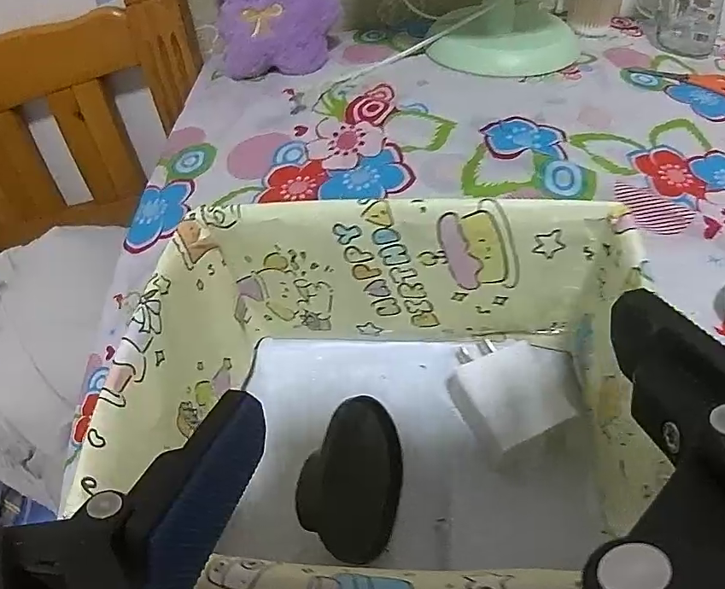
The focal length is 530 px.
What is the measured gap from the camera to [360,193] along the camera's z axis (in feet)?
1.240

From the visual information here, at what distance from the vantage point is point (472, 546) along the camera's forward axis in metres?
0.205

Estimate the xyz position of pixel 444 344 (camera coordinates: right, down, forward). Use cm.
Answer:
(4.1, 2.6, 26.5)

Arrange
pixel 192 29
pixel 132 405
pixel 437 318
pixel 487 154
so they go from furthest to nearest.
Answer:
pixel 192 29
pixel 487 154
pixel 437 318
pixel 132 405

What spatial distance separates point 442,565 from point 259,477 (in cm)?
9.5

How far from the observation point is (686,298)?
0.271 meters

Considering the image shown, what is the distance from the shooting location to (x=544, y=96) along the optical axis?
1.437 ft

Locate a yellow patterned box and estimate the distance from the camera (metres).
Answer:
(408,252), 0.227 metres

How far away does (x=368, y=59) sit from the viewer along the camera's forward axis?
527 mm

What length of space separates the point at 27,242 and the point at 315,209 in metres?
0.756

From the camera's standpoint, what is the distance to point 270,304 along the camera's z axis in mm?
261

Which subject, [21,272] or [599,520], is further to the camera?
[21,272]

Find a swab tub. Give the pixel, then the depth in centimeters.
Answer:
(592, 0), 49.4 centimeters

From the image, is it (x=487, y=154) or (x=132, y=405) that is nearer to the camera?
(x=132, y=405)

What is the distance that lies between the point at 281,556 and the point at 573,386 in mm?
154

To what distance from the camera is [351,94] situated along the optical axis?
47.4 centimetres

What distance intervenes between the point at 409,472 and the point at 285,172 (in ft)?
0.863

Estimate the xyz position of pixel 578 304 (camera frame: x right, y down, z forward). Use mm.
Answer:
(100, 6, 230)

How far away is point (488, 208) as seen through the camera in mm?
208

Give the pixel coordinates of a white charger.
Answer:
(515, 397)
